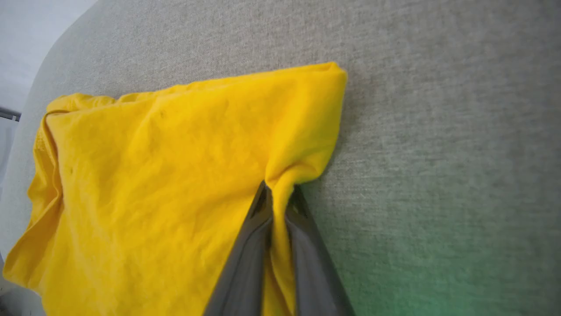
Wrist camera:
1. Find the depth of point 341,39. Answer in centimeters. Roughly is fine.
Close to 10 cm.
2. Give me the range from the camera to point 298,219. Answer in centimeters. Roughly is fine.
8 cm from the camera.
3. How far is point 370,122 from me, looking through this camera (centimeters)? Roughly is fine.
Estimated at 9 cm.
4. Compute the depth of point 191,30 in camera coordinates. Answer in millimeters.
Roughly 150 mm.
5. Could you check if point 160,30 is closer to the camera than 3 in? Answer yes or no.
No.
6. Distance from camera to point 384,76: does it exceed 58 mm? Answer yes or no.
Yes.
